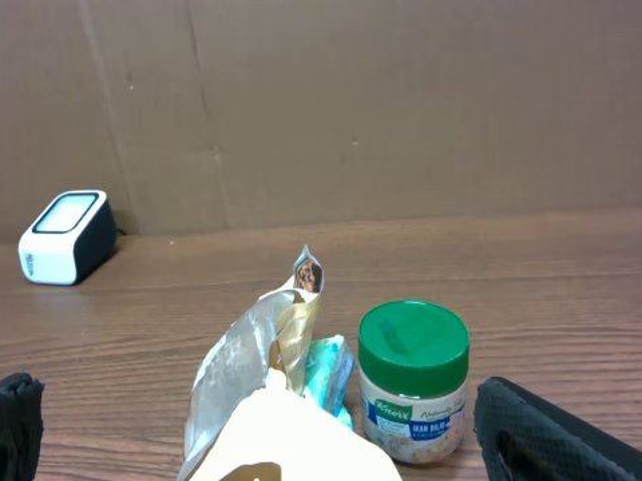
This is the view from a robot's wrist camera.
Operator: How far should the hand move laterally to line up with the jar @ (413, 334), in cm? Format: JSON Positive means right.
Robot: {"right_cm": 8.7}
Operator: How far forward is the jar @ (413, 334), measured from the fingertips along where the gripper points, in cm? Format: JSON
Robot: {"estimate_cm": 14.4}
